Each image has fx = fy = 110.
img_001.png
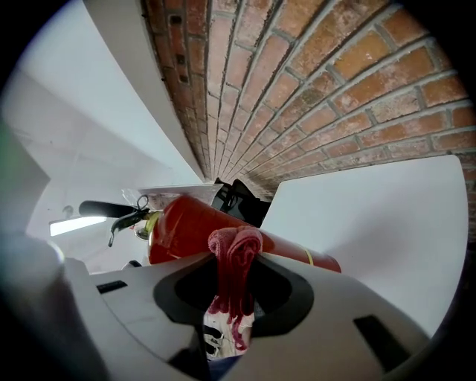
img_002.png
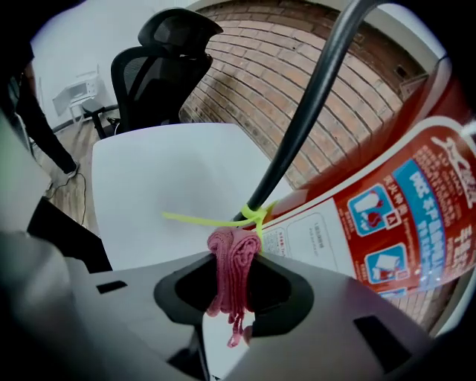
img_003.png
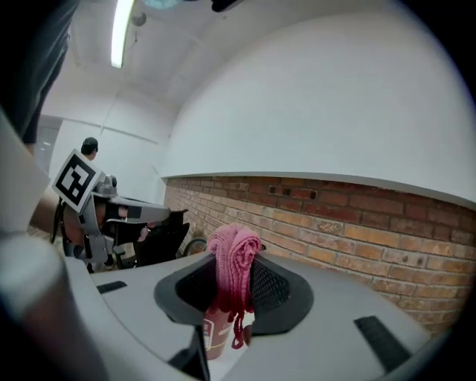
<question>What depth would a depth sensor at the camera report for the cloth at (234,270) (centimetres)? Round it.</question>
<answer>approximately 9 centimeters</answer>
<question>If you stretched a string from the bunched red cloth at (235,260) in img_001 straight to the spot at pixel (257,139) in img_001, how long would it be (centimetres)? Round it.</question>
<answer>approximately 46 centimeters</answer>
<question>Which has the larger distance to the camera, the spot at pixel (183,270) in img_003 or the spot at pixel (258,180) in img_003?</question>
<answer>the spot at pixel (258,180) in img_003</answer>
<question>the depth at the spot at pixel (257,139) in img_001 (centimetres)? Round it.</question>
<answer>approximately 43 centimeters</answer>
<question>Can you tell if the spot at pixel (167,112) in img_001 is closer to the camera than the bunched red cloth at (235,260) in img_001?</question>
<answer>no</answer>
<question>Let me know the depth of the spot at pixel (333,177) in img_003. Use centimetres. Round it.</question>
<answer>approximately 29 centimeters</answer>
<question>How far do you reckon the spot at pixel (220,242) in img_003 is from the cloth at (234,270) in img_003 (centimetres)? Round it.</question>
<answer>approximately 3 centimeters</answer>
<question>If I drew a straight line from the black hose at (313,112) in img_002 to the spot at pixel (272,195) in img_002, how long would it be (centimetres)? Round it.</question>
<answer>approximately 34 centimeters</answer>
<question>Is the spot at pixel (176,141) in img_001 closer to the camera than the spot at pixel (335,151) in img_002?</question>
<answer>no</answer>
